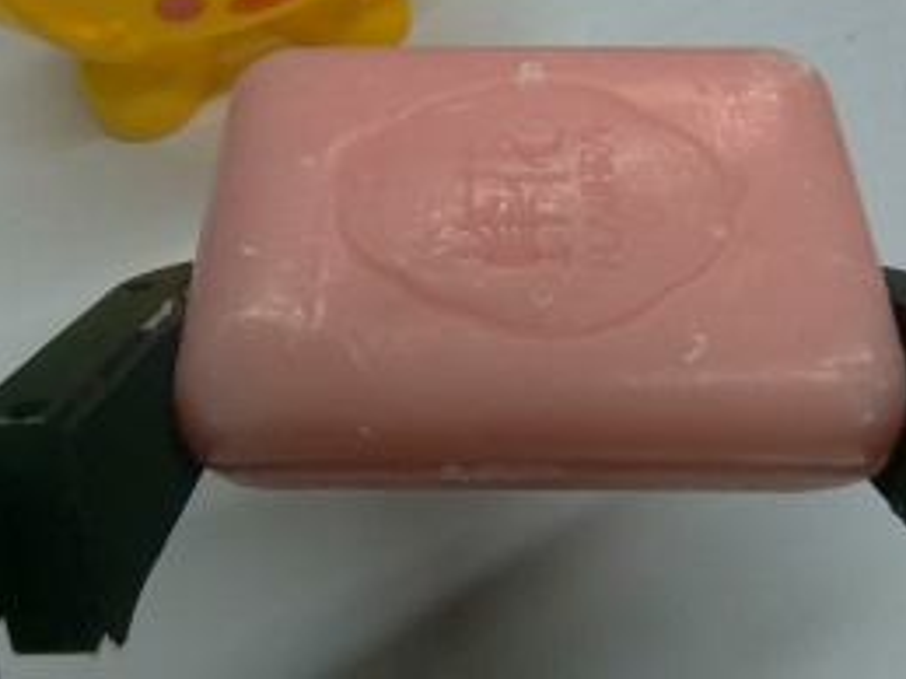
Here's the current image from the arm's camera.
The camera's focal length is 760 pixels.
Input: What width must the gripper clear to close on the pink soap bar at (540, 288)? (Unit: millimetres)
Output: 49 mm
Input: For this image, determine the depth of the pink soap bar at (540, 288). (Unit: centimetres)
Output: 8 cm
